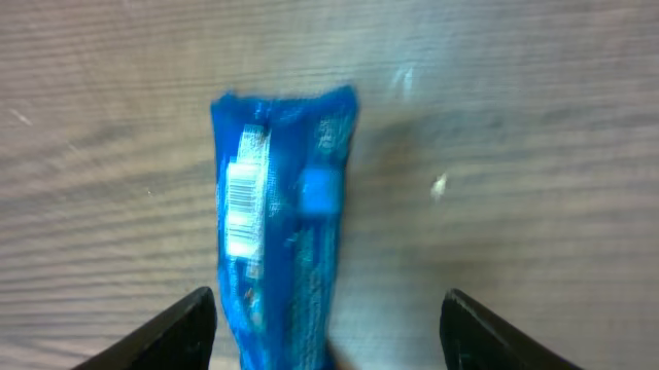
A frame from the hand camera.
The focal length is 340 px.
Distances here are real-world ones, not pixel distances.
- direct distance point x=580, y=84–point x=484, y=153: 0.044 meters
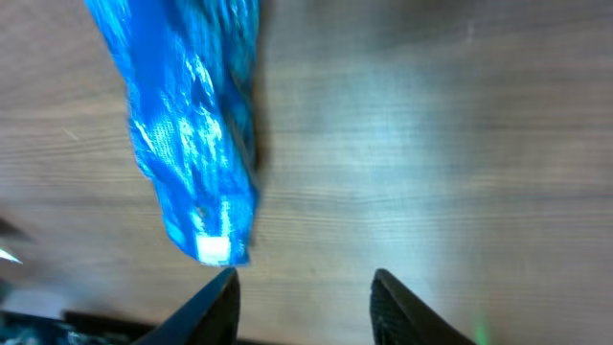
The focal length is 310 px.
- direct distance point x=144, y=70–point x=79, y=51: 0.061 meters
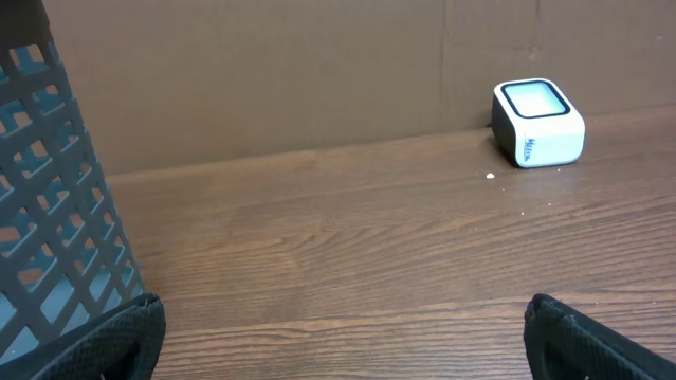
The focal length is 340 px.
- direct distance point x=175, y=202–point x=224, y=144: 0.159 meters
